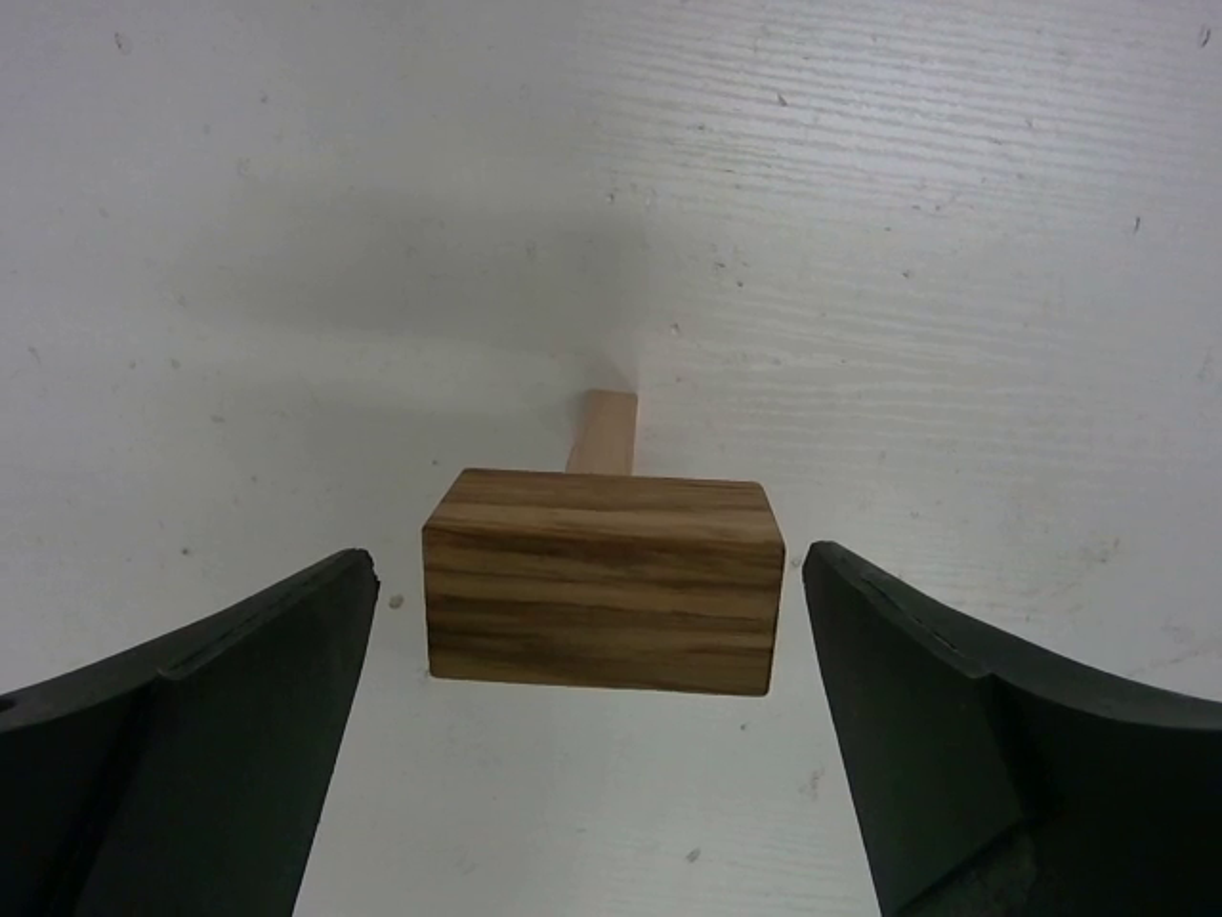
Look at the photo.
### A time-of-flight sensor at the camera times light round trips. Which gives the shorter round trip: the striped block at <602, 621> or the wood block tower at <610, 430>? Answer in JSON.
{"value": "the striped block"}

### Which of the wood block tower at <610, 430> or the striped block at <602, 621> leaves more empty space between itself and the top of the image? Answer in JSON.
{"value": "the striped block"}

